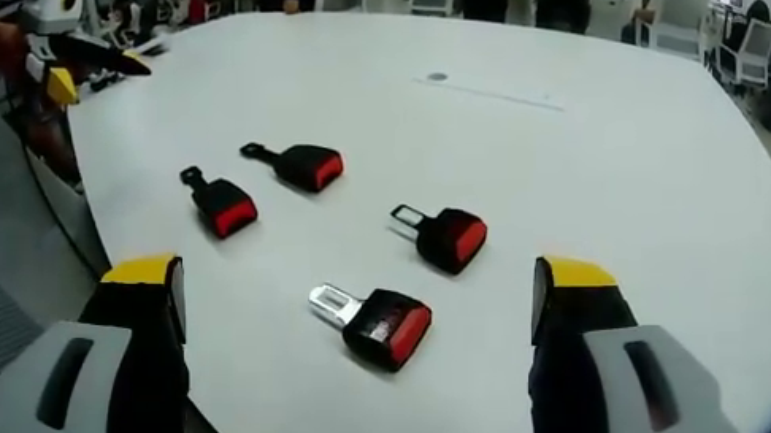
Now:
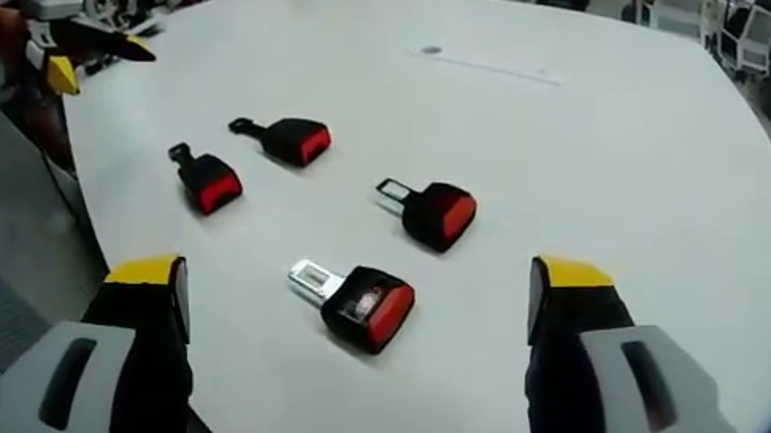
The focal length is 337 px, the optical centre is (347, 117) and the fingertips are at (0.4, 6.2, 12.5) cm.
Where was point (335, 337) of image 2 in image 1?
[356, 357]
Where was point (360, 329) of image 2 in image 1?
[381, 348]
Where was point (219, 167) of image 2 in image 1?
[234, 192]
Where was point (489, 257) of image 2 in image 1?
[499, 279]
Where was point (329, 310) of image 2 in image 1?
[350, 331]
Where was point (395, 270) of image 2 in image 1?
[412, 292]
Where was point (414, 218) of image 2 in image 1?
[428, 242]
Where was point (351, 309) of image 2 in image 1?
[372, 330]
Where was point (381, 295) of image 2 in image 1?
[401, 316]
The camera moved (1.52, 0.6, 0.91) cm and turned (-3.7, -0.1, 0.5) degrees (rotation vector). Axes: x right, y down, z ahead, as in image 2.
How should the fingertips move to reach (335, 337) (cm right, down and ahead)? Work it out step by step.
Match in image 1: (356, 357)
Lens distortion: too large to triangulate
Depth ~ 18.9 cm
Right of the camera ~ -0.8 cm
Down from the camera ~ 14.6 cm
From the fingertips = (right, down, depth) - fingertips = (-0.8, 14.6, 18.9) - (0.4, 6.2, 12.5) = (-1.2, 8.4, 6.4) cm
Between the fingers? no
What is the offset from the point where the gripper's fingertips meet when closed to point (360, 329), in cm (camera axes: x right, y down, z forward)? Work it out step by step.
Match in image 1: (381, 348)
Lens distortion: too large to triangulate
Depth ~ 17.3 cm
Right of the camera ~ 0.8 cm
Down from the camera ~ 12.7 cm
From the fingertips = (right, down, depth) - fingertips = (0.8, 12.7, 17.3) - (0.4, 6.2, 12.5) = (0.4, 6.5, 4.8) cm
Between the fingers? no
